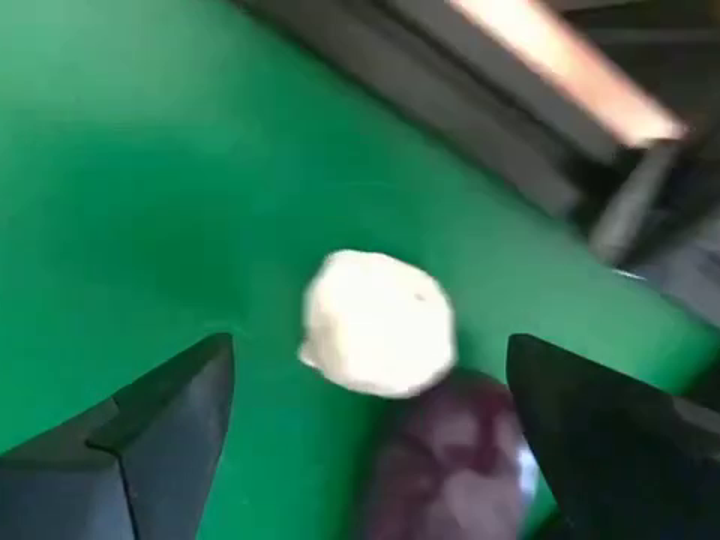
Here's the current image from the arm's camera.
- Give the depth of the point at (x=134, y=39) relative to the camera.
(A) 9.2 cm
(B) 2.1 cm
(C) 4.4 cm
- A
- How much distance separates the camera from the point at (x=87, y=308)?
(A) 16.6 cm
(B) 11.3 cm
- B
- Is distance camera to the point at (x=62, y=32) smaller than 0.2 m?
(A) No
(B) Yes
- B
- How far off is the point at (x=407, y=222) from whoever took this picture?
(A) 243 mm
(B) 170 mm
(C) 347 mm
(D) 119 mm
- D
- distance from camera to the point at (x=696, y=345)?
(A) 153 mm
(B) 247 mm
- A
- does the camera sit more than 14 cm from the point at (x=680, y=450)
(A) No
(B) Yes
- A
